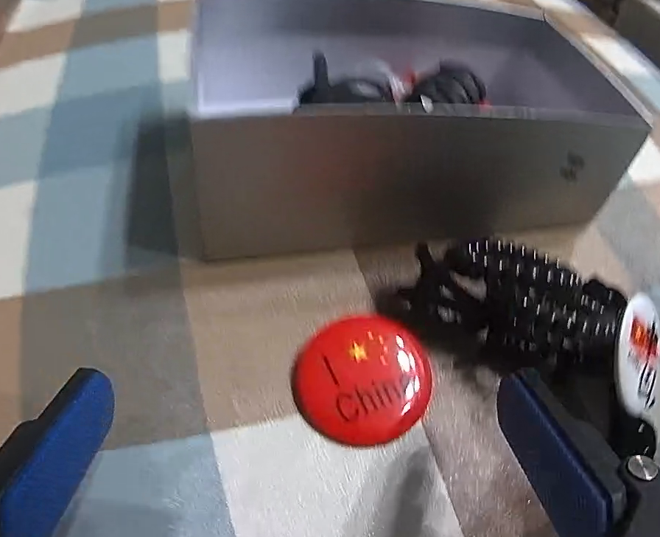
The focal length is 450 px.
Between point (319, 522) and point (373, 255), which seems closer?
point (319, 522)

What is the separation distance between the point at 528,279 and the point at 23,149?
9.04 inches

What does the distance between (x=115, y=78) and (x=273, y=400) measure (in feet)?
0.660

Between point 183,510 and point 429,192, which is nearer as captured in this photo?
point 183,510

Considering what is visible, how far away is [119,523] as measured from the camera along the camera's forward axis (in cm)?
10.6

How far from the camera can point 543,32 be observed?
0.200m

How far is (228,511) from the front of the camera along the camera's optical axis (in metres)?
0.114

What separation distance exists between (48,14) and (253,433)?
1.157 feet

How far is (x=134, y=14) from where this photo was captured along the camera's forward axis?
270mm

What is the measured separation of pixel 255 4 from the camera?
17.0 cm

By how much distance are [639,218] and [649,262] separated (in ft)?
0.102

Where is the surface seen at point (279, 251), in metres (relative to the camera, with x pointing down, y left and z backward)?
(-0.006, 0.018, -0.163)

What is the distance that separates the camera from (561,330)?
12.4cm

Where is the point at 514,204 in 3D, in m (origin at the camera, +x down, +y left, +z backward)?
(-0.025, -0.074, -0.170)

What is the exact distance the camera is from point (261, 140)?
0.393 ft

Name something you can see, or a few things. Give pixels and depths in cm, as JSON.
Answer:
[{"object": "grey box", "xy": [378, 176], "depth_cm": 14.1}, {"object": "red round badge", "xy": [361, 380], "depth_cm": 13.6}, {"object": "white badge", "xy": [642, 355], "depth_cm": 12.8}]

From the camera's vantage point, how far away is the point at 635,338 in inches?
4.95

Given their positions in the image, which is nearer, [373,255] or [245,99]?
[373,255]
